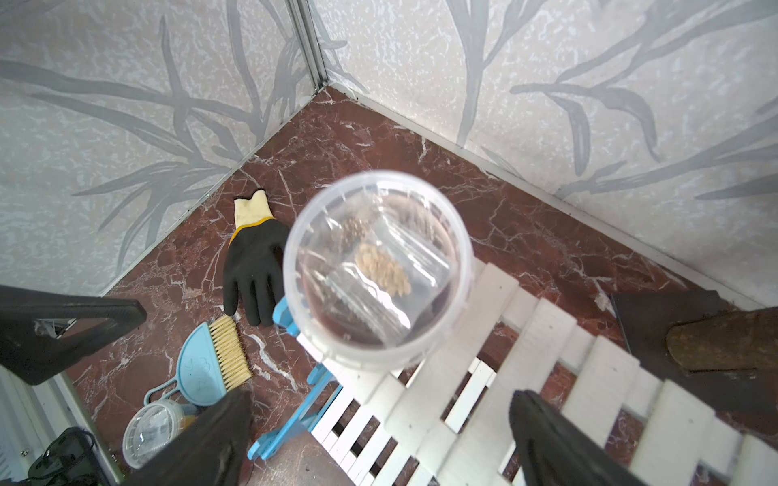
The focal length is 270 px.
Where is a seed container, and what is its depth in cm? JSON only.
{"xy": [376, 269], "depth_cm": 9.8}
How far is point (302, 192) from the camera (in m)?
0.534
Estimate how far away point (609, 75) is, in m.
0.331
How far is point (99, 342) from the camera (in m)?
0.169
